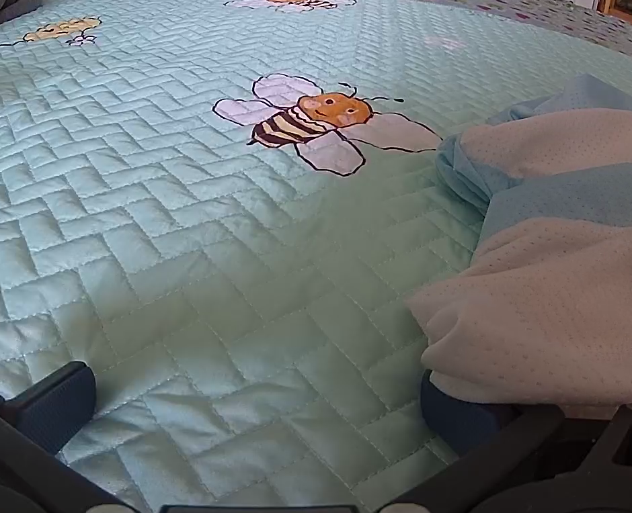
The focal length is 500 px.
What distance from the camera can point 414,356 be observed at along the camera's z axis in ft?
0.525

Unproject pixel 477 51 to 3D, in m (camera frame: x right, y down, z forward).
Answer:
(0.178, -0.219, 0.493)

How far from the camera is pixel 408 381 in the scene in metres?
0.152

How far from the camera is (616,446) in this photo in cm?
7.5

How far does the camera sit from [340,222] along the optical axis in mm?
214

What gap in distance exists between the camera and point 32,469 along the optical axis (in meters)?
0.063

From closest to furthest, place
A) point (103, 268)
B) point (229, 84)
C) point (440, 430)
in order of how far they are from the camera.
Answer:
1. point (440, 430)
2. point (103, 268)
3. point (229, 84)

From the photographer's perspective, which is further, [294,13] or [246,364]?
[294,13]

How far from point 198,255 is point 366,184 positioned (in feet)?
0.307

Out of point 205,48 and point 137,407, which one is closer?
point 137,407

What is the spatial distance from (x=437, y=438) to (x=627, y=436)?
0.214 feet

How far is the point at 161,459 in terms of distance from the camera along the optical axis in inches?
4.77

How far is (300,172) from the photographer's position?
245 millimetres

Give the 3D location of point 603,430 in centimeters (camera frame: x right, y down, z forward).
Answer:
(6.0, 3.5, 8.7)

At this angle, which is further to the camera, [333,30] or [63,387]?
[333,30]

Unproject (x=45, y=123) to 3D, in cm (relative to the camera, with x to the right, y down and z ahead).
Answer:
(-16.6, -8.4, 27.2)

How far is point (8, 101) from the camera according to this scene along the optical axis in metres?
0.300

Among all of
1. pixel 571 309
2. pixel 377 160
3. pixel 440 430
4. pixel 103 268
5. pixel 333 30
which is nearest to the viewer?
pixel 571 309

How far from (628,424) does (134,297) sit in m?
0.152

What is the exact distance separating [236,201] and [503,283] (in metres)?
0.137

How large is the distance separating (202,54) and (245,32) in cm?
8.5

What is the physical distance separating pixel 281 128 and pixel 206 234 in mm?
110

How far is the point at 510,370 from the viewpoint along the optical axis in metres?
0.098
